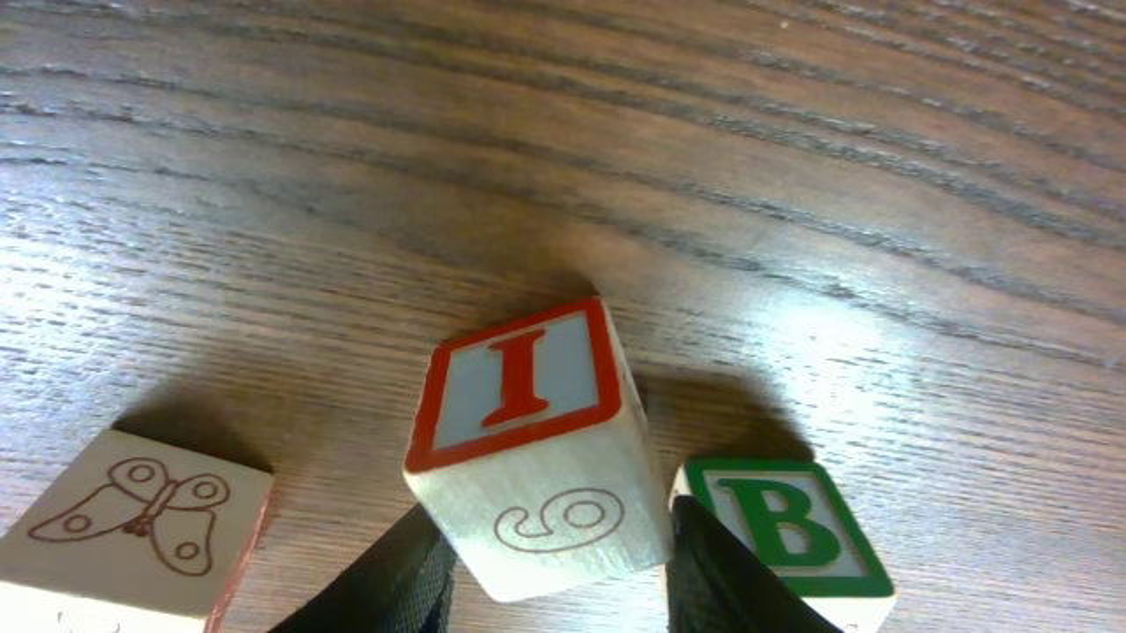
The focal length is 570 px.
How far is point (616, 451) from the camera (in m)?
0.072
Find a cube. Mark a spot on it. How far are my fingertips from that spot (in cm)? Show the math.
Where the fingertips would meet: pixel (556, 524), depth ~ 9.5 cm
Cube: pixel (530, 472), depth ~ 7.2 cm
Forward = object depth - fingertip depth = 7.2 - 9.5 = -2.3 cm
Right of the fingertips ~ -0.3 cm
Down from the fingertips ~ -1.5 cm
Distance = sqrt(forward**2 + right**2 + down**2) = sqrt((-2.3)**2 + (-0.3)**2 + (-1.5)**2) = 2.8 cm
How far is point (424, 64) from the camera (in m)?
0.074
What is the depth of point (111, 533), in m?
0.091
